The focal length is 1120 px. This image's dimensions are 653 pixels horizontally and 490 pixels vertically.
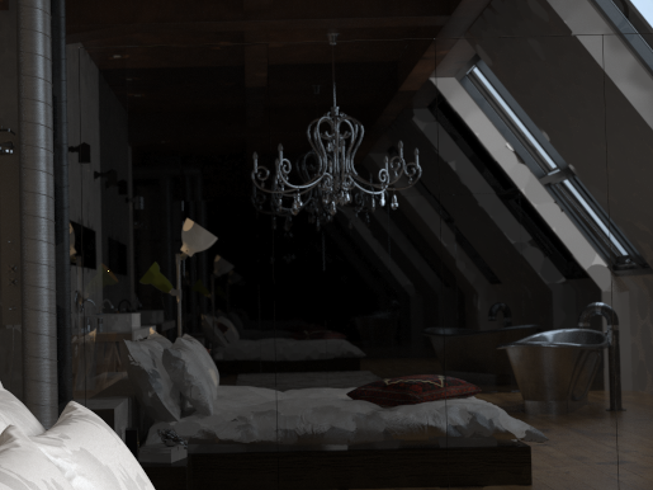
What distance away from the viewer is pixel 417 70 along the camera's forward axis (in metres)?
4.48

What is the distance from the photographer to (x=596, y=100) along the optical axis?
453cm

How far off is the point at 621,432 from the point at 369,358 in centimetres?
102

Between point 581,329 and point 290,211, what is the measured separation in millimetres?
1225

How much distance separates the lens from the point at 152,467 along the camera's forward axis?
4339mm

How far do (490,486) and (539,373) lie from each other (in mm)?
480

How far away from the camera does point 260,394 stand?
14.4 ft

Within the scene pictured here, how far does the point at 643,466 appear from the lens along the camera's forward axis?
4469mm

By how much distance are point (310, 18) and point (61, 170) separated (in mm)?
1151

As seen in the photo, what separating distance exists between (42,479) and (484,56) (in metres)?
3.18

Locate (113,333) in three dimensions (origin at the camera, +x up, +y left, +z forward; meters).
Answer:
(-0.35, 0.83, 4.35)

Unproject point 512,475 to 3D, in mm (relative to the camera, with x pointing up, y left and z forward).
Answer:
(-896, -722, 4431)

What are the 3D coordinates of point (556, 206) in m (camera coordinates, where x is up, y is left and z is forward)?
(0.15, -0.90, 4.49)

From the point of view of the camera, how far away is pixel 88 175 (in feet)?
14.4

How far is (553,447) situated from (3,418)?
2.66m

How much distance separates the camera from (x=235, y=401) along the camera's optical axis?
437cm

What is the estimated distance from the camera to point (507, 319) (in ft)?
14.6

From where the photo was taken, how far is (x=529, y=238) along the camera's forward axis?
4482 millimetres
